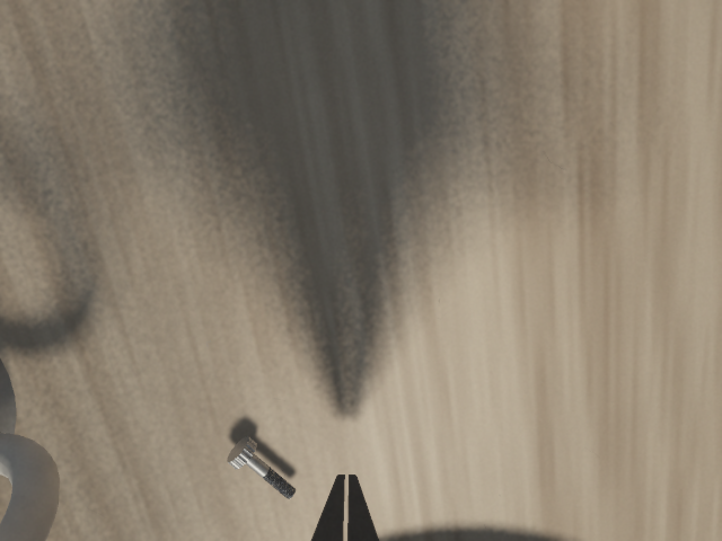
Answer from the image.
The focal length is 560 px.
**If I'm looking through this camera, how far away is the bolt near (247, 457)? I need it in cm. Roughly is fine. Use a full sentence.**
Along the camera's viewing axis, the bolt near (247, 457) is 17 cm out.

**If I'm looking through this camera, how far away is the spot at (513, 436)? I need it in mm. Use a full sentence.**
From where the picture was taken, the spot at (513, 436) is about 176 mm away.

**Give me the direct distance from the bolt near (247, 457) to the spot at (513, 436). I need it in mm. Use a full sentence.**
The bolt near (247, 457) and the spot at (513, 436) sit about 82 mm from each other.

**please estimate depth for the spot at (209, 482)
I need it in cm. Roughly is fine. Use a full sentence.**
The camera sees the spot at (209, 482) at a depth of 18 cm.

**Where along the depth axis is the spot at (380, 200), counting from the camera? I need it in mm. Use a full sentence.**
In camera coordinates, the spot at (380, 200) has a depth of 150 mm.

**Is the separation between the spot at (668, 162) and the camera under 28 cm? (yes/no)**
Yes.

